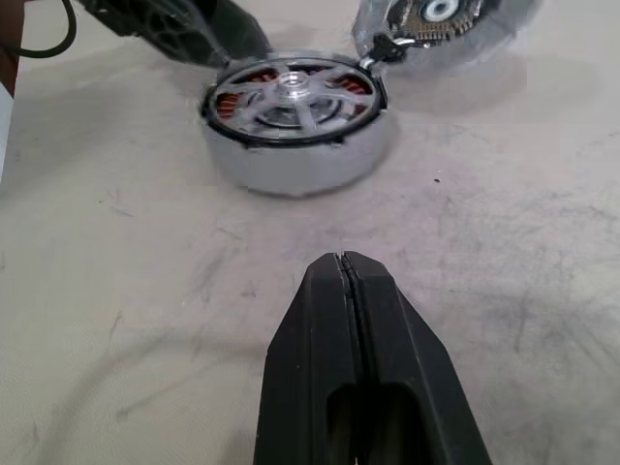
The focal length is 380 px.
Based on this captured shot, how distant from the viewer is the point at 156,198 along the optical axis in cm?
18.5

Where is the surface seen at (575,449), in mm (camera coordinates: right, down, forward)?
(70, 56, 99)

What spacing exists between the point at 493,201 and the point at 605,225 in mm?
41

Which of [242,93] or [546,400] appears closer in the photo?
[546,400]

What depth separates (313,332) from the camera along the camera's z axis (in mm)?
65

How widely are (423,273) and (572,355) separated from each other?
50 millimetres

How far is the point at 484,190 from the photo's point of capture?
0.165 m

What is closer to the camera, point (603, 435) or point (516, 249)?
point (603, 435)

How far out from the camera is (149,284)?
151 millimetres

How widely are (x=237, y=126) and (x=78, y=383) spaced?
0.113 m

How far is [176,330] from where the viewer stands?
0.448ft

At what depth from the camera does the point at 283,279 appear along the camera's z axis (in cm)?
14.4

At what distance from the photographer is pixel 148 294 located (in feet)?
0.487

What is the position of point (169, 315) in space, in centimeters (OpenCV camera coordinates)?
(-5.0, 3.0, 14.1)

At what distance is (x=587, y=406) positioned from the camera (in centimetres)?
10.5

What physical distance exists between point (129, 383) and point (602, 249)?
174 millimetres
